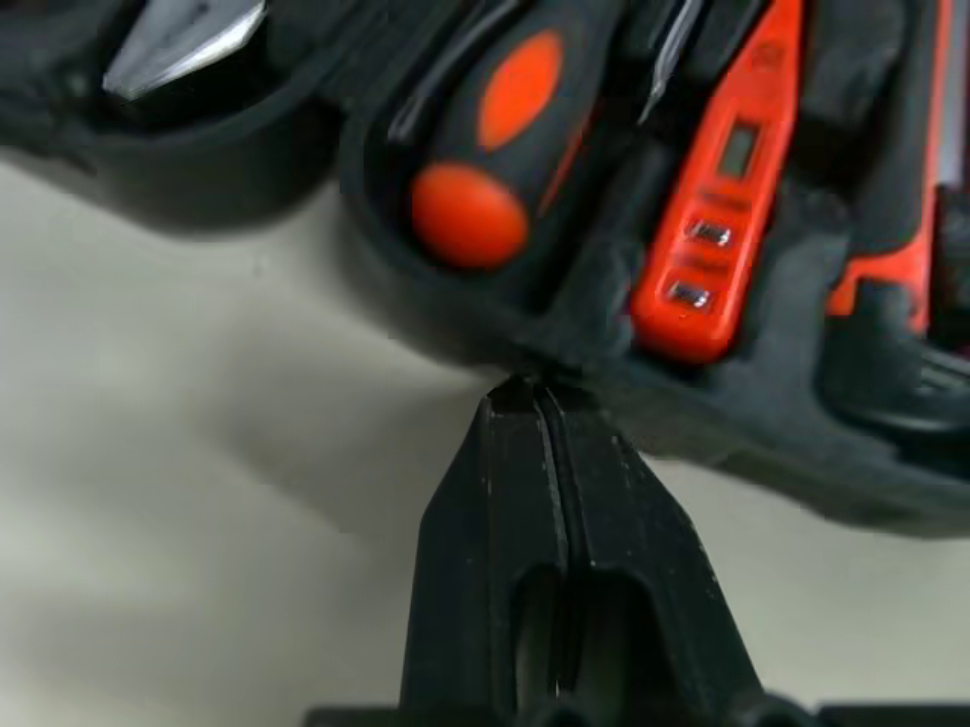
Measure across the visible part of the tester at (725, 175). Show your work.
Actual size ≈ 1.7 cm
Edges: (683, 163), (775, 190)
Apparent size = √((775 - 683)² + (190 - 163)²) = 96 px
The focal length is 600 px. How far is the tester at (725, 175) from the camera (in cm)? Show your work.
Depth = focal length × actual size / apparent size = 600 × 1.7 / 96 = 10.6 cm
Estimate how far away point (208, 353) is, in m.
0.103
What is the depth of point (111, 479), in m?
0.095
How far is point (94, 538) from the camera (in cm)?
9.2
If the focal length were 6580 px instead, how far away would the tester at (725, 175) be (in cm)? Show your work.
Depth = focal length × actual size / apparent size = 6580 × 1.7 / 96 = 116.5 cm
